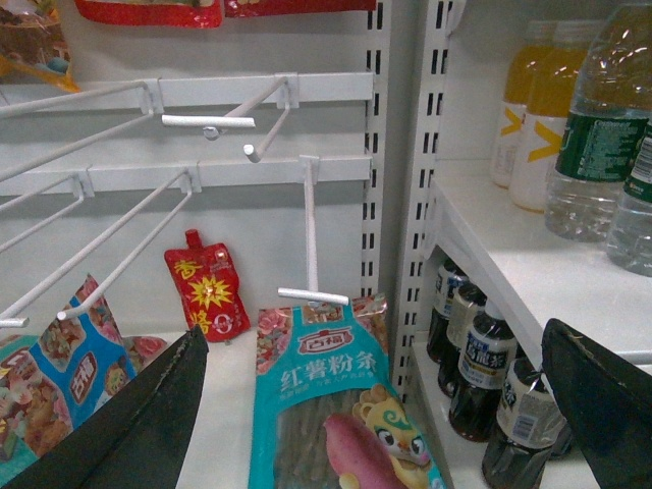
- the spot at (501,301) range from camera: 34.9 centimeters
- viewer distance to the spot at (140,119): 45.0 centimeters
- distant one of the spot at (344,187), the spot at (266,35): The spot at (344,187)
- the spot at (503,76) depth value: 49.6 centimeters
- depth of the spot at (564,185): 37.7 centimeters
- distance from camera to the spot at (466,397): 50.9 centimeters
